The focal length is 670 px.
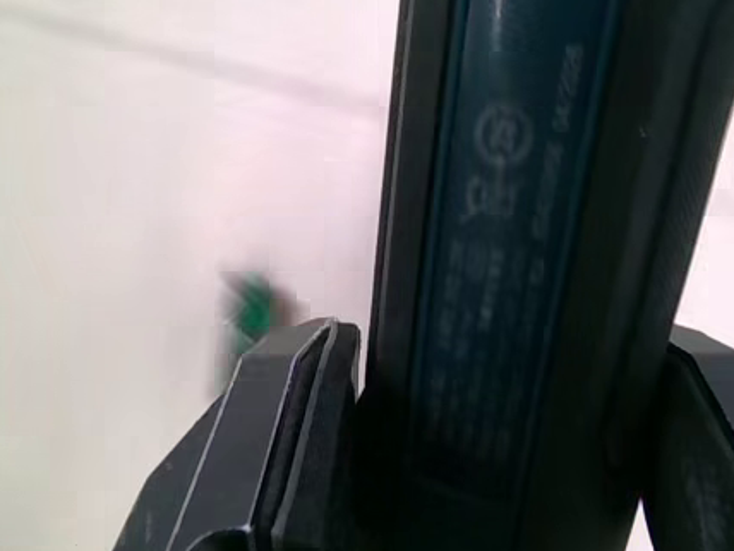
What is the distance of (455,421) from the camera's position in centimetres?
7.0

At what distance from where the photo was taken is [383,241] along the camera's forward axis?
3.00 inches

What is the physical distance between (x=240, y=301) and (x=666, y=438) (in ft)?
0.698

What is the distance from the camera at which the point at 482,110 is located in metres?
0.062

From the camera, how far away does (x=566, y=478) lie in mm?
71

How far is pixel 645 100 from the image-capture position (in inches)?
2.32

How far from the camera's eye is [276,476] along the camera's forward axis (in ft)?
0.207

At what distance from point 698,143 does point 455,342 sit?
3.1cm

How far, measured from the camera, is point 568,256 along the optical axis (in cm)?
6.2

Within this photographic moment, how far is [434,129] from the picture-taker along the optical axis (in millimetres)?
65

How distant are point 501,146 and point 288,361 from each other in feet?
0.115

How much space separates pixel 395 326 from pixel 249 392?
17 millimetres

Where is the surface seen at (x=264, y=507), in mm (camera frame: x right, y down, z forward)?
(-9, 21, 60)

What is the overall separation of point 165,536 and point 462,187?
1.60 inches

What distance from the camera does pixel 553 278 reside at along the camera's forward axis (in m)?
0.063

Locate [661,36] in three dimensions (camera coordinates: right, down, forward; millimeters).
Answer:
(26, -21, 58)

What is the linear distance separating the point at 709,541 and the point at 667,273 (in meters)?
0.027

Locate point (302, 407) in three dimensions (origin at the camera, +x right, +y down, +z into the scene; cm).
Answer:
(-0.7, 1.4, 7.3)
